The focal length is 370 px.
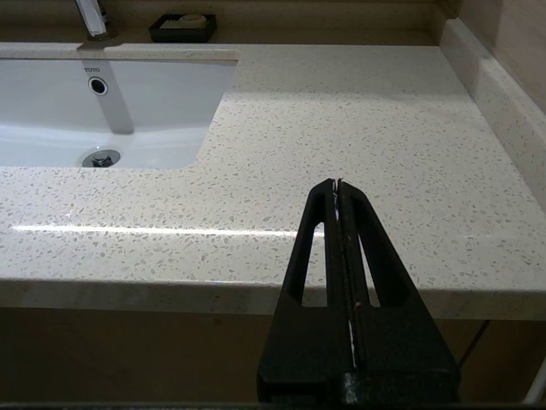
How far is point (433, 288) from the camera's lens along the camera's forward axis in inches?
8.12

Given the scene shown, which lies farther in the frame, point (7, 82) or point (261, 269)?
point (7, 82)

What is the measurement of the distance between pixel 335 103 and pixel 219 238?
0.213m

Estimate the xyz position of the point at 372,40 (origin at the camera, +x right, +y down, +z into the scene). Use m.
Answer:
(0.145, -0.240, 0.520)

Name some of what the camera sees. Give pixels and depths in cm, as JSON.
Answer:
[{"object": "counter", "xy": [342, 114], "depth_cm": 36.8}]

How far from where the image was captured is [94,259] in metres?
0.250

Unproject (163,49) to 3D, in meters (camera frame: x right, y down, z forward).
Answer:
(-0.157, -0.225, 0.548)

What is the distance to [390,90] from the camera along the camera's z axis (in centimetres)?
40.0

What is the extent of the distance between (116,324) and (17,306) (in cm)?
6.5

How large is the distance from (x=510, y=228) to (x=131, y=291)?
0.252 metres

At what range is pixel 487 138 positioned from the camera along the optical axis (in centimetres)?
31.2

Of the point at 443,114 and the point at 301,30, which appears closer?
the point at 443,114

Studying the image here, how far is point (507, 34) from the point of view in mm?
331

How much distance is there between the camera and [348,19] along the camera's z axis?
0.557m

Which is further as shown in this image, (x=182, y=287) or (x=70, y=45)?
(x=70, y=45)

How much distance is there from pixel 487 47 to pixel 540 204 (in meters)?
0.216

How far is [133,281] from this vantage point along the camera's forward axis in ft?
0.766

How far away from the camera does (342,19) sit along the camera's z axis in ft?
1.835
